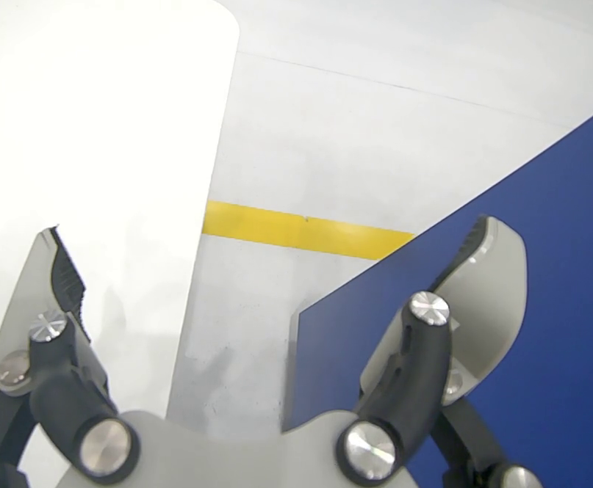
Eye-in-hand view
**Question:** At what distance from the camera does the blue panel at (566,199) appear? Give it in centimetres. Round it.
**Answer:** ~24 centimetres

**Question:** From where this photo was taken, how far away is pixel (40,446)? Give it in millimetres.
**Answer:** ~161 millimetres

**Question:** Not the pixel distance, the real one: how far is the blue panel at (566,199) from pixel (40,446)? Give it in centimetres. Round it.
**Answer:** ~34 centimetres

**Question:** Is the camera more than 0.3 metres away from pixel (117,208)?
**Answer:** Nope

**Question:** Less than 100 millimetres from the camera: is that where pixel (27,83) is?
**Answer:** Nope

